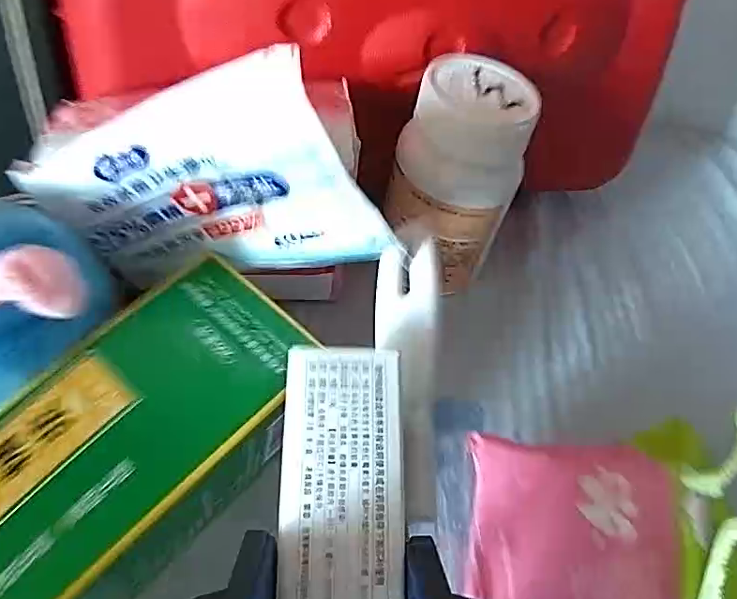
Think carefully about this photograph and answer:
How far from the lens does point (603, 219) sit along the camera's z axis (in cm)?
34.1

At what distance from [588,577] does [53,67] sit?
31.4 cm

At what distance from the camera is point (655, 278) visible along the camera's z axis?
309 mm

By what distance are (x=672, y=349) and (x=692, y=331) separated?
2.5 centimetres

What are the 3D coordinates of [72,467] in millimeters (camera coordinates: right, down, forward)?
(-83, 45, 143)

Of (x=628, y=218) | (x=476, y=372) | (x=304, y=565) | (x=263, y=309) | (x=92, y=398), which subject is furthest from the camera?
(x=628, y=218)

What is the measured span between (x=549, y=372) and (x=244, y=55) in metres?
0.190

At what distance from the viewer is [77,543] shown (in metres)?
0.130

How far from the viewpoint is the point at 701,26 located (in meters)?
0.422

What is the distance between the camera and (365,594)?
0.108 meters

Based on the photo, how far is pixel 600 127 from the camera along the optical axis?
0.973ft

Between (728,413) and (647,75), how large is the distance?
0.182 m

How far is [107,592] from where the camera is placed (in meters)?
0.137

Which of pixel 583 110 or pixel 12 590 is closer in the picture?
pixel 12 590

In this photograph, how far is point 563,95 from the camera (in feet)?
0.893

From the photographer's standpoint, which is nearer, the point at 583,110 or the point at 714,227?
the point at 583,110

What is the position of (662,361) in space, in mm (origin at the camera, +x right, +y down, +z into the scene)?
(148, 26, 264)

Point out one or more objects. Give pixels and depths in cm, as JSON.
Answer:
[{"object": "white packet", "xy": [204, 174], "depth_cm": 19.5}, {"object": "pink packet", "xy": [579, 549], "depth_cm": 15.9}, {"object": "slim white box", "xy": [340, 512], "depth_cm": 11.8}, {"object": "white bottle", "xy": [467, 165], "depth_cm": 21.6}, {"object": "ribbed white tabletop", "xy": [664, 296], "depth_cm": 30.0}, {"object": "green box", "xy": [54, 493], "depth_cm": 13.7}]
